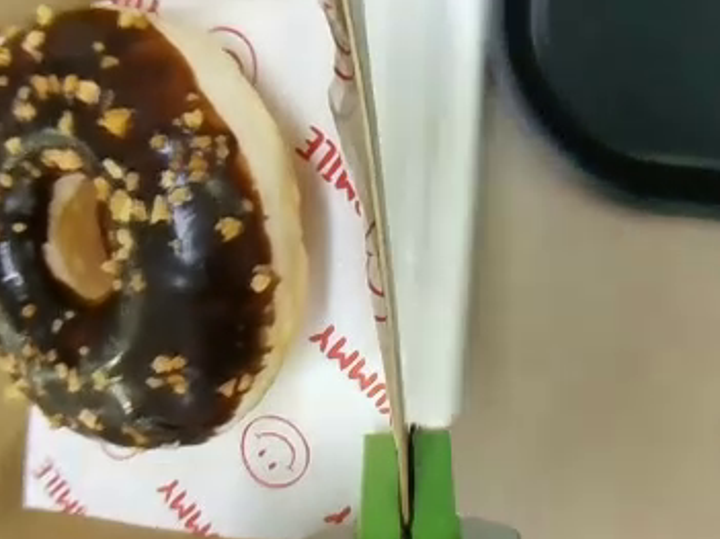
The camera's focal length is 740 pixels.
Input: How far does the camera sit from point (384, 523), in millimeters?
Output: about 114 mm
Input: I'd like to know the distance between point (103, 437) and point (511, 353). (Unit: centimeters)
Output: about 14.9 cm
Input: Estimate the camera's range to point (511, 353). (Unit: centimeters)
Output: about 25.1 cm
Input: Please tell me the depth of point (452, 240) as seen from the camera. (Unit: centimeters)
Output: about 22.2 cm
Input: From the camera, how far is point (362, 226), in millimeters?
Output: about 143 mm
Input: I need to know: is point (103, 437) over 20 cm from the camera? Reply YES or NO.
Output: NO
